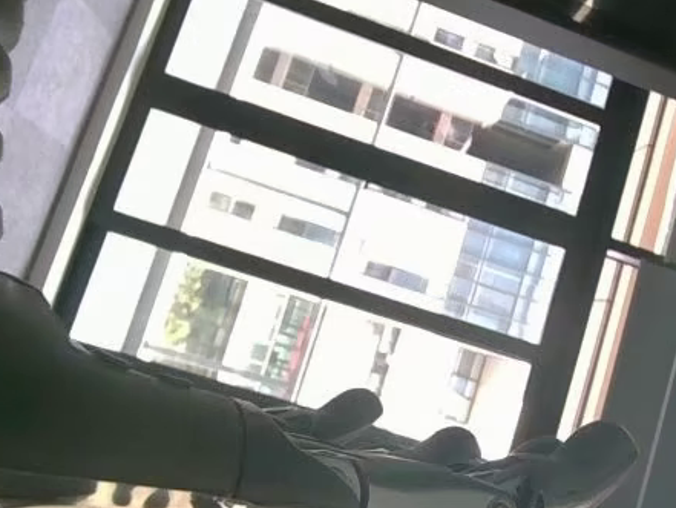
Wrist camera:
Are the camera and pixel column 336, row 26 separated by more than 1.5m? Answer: yes
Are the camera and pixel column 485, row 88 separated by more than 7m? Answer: no
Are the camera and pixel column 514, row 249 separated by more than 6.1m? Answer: no
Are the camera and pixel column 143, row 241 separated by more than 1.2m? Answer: yes
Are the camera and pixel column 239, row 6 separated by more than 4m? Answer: no
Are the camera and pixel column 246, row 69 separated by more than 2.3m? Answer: yes
